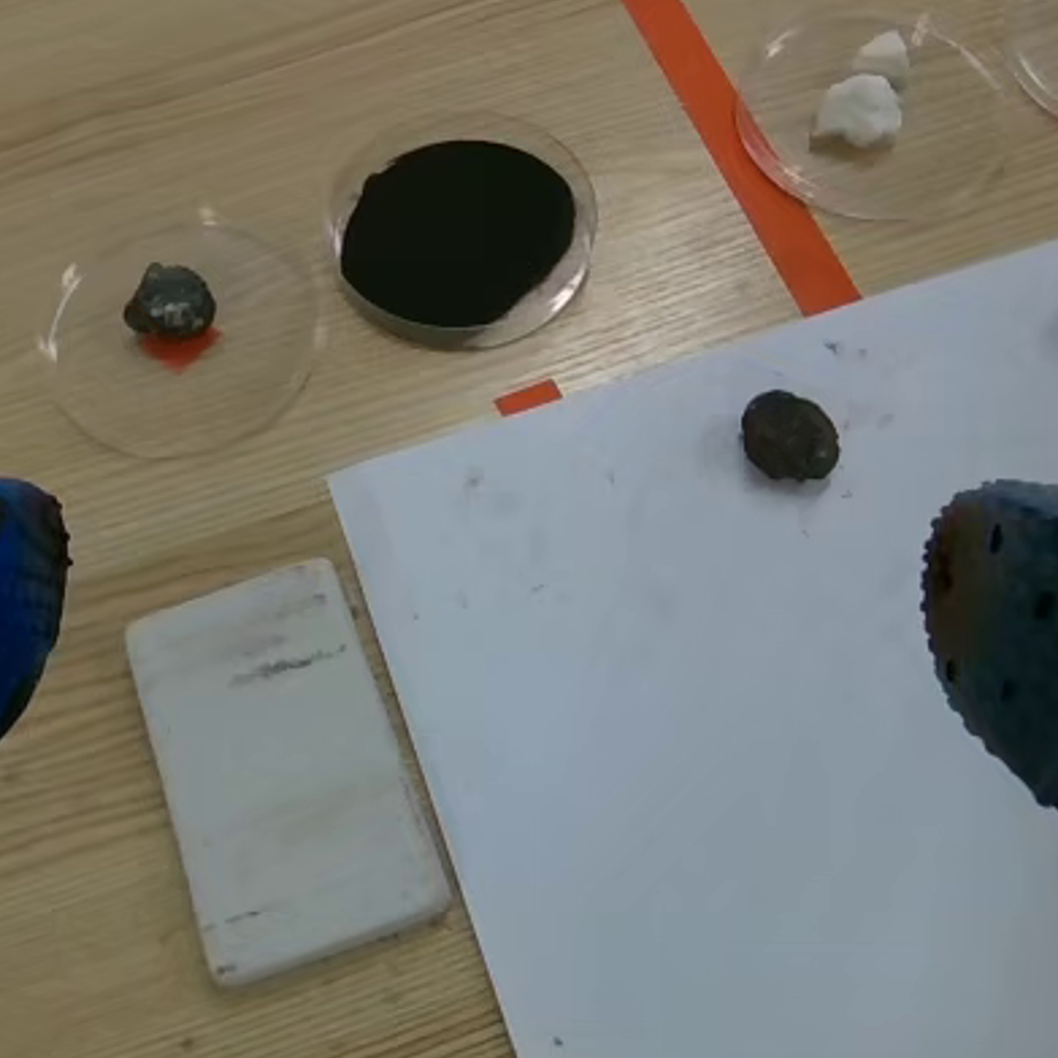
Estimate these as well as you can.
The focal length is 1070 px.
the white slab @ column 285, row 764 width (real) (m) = 0.063
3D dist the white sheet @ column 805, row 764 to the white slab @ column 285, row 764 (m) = 0.138
